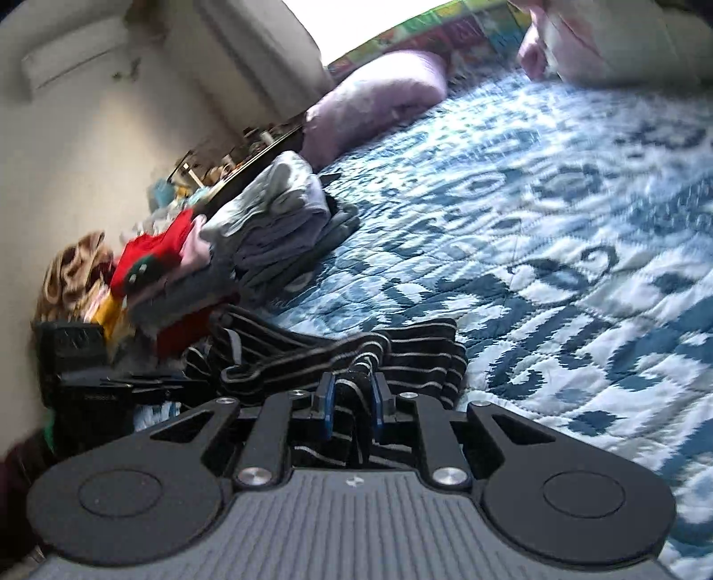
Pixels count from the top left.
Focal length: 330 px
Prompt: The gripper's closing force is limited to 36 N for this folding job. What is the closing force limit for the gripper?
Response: 36 N

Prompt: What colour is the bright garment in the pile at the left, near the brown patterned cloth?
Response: The bright garment is red.

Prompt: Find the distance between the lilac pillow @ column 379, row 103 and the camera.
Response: Approximately 42.7 inches

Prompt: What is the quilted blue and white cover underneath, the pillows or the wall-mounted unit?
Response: The pillows

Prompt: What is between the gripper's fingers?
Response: A dark striped piece of fabric is between the gripper's fingers.

